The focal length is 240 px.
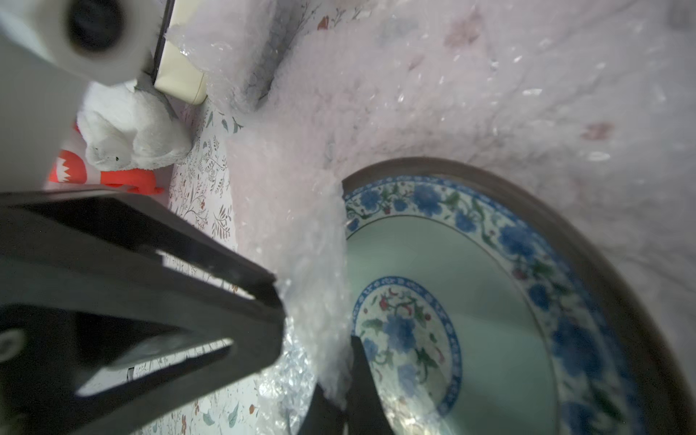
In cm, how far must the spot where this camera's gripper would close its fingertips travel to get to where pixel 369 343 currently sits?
3.0

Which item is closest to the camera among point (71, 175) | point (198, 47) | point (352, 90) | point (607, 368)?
point (607, 368)

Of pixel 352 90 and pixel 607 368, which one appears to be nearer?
pixel 607 368

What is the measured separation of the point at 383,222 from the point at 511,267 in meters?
0.052

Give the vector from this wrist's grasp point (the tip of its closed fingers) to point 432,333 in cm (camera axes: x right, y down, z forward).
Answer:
(3.6, -0.4, 0.7)

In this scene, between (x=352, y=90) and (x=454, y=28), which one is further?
(x=352, y=90)

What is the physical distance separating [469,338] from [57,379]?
4.84 inches

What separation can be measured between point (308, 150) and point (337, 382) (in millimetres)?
149

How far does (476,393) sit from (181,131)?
506 mm

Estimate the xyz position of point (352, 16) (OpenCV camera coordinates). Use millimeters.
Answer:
(5, -130, 172)

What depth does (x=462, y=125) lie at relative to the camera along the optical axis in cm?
10.7

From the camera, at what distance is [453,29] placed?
0.381 feet

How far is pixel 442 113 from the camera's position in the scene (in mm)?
114

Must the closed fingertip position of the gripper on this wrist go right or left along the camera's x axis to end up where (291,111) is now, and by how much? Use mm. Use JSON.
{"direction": "left", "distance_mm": 47}

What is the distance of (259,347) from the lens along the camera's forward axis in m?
0.080

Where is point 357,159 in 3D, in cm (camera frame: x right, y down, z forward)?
(0.8, -3.1, 14.8)

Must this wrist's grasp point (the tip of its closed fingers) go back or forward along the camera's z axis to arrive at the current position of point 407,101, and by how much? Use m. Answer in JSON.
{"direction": "forward", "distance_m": 0.033}

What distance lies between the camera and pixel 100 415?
61 millimetres

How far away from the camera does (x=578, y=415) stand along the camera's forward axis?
0.068 m

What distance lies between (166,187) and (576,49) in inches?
26.37

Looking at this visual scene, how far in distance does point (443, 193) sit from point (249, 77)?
21.3 centimetres

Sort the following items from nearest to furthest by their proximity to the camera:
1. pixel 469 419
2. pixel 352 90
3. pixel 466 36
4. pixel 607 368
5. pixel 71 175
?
pixel 607 368, pixel 469 419, pixel 466 36, pixel 352 90, pixel 71 175

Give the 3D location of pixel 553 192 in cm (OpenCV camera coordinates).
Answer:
(7.0, -0.6, 8.2)

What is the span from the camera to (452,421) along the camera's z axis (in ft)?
0.304

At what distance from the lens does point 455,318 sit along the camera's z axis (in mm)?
96

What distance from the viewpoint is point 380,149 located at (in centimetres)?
13.7

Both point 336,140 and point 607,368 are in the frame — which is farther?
point 336,140
